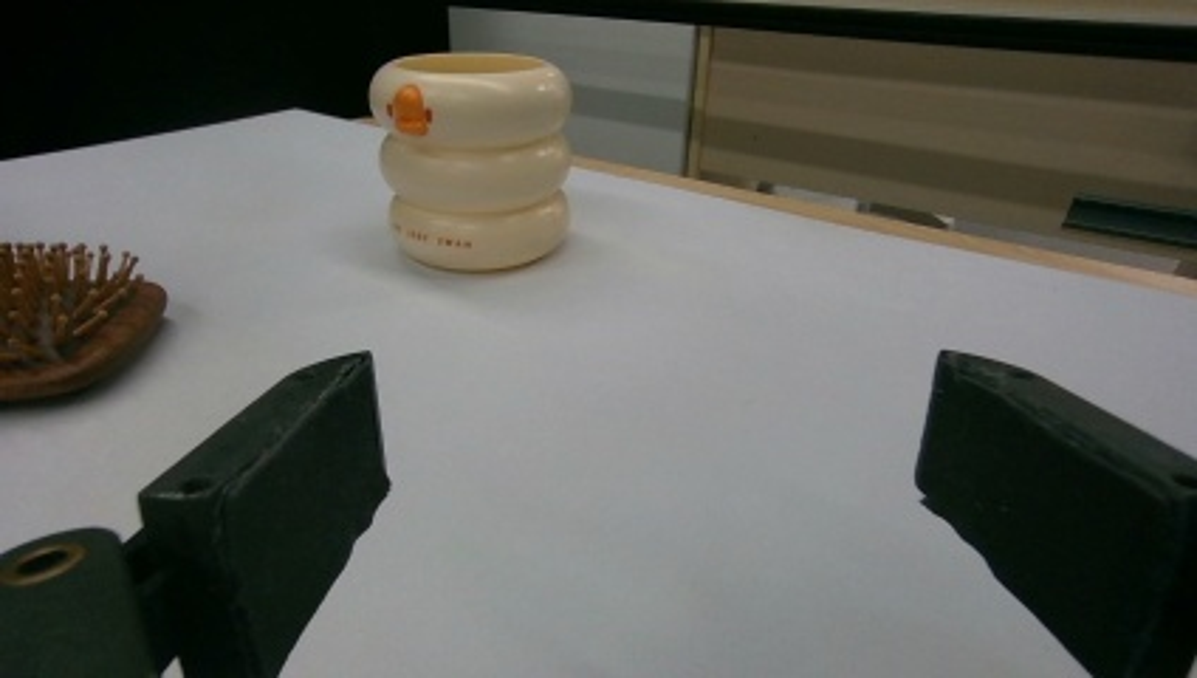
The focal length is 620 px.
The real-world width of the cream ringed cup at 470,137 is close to 4 inches.
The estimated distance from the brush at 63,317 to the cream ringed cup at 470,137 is 7 inches.
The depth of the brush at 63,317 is 9 inches.
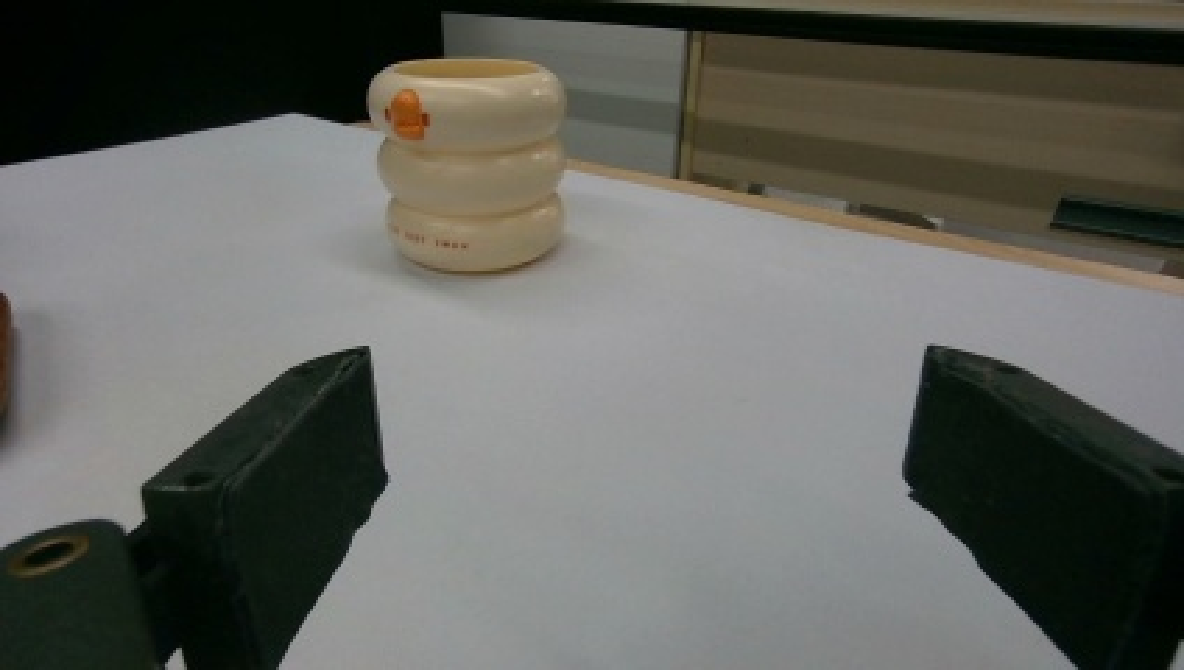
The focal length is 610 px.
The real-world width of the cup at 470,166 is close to 4 inches.
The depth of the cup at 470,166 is 12 inches.
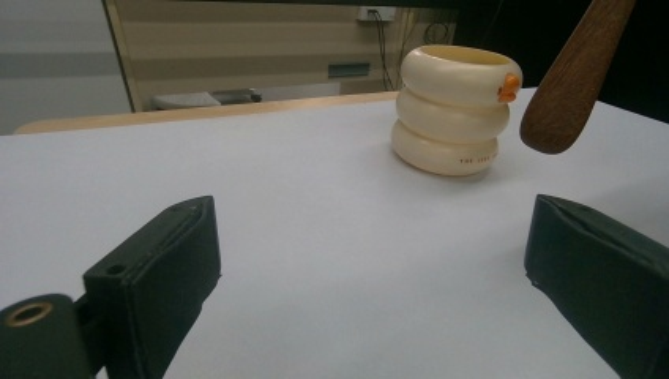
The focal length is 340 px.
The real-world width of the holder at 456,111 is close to 4 inches.
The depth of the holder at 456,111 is 11 inches.
